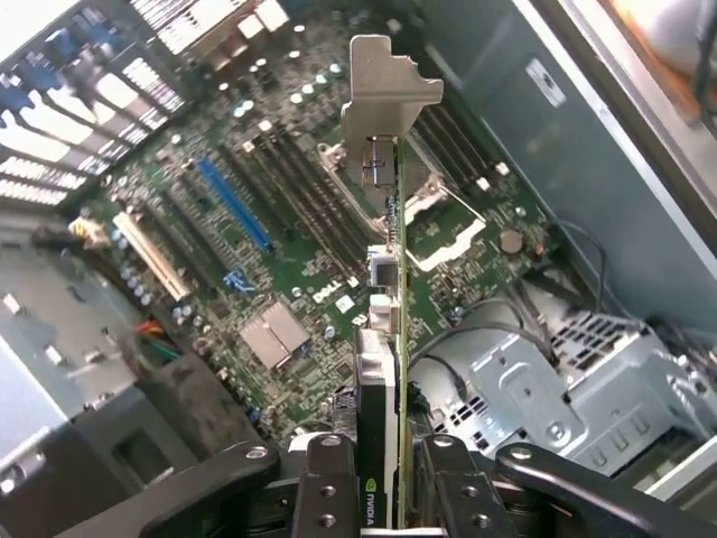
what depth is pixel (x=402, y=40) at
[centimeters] Pixel (x=402, y=40) sits about 36.8 cm away.
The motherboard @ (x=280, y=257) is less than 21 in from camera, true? yes
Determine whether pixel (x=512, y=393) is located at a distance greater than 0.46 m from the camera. no
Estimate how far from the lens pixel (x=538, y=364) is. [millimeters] It's roughly 304 mm from the lens.
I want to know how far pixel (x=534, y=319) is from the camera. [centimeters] It's about 39.9 cm away.
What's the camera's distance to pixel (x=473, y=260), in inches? Depth: 15.0 in.
